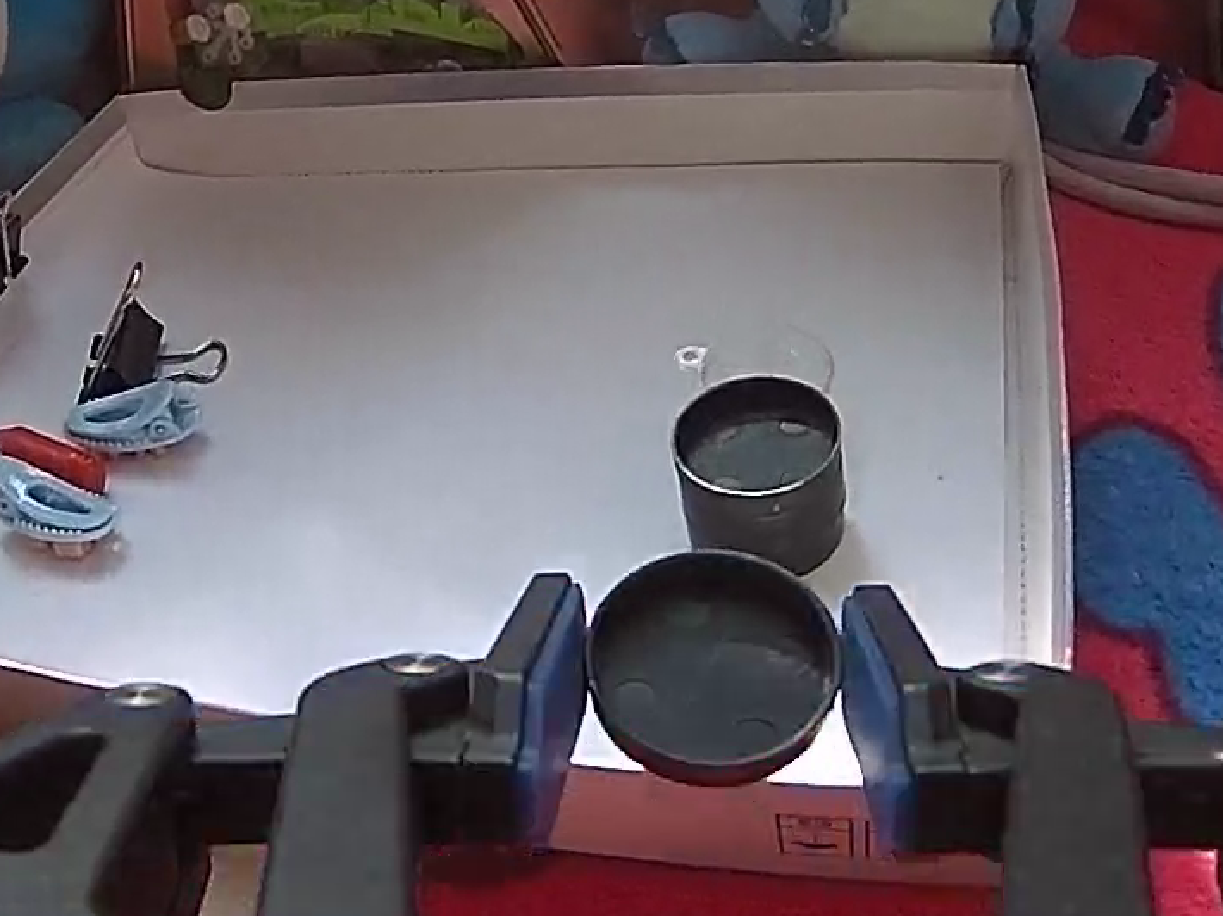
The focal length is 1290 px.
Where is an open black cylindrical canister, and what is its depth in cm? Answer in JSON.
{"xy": [762, 464], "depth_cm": 25.5}
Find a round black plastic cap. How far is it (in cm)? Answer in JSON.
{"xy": [715, 687], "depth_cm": 14.4}
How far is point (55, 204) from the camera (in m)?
0.37
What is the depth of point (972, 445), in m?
0.28
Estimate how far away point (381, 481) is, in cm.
28.9
